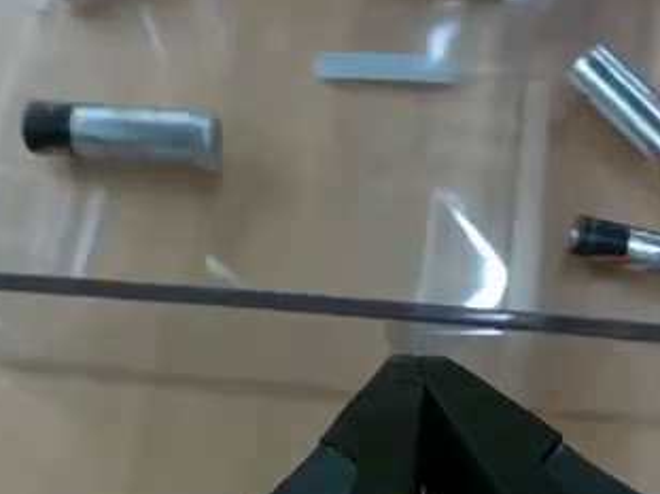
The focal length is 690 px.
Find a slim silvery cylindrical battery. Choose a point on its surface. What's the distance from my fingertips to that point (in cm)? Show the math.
Where the fingertips would meet: at (427, 390), depth ≈ 11.0 cm
Slim silvery cylindrical battery: at (172, 136), depth ≈ 19.1 cm
Forward = object depth - fingertip depth = 19.1 - 11.0 = 8.1 cm
Right of the fingertips ≈ -6.3 cm
Down from the fingertips ≈ -5.6 cm
Straight-line distance = sqrt(forward^2 + right^2 + down^2) = sqrt(8.1^2 + (-6.3)^2 + (-5.6)^2) = 11.7 cm
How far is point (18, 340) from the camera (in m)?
0.178
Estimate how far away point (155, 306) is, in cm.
18.0
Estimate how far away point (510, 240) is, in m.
0.183
